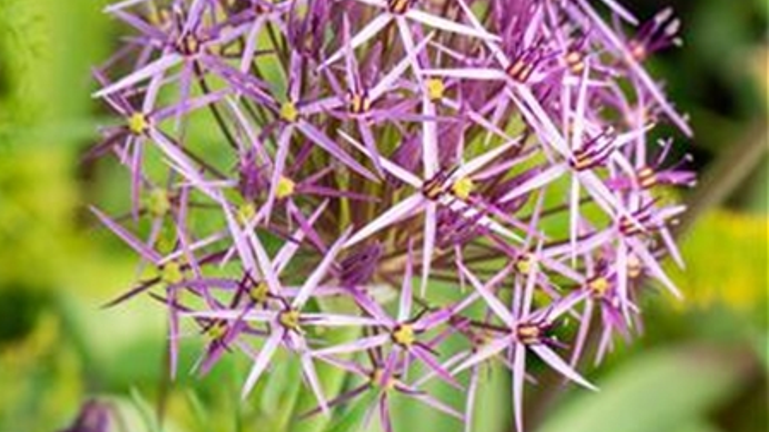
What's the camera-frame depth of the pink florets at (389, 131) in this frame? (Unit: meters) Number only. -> 0.692
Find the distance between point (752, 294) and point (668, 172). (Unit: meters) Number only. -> 0.277
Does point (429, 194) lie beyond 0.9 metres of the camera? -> no
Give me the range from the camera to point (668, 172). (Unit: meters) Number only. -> 0.703
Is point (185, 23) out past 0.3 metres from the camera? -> yes
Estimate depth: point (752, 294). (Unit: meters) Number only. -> 0.971
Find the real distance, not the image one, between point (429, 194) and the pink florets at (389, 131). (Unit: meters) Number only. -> 0.032
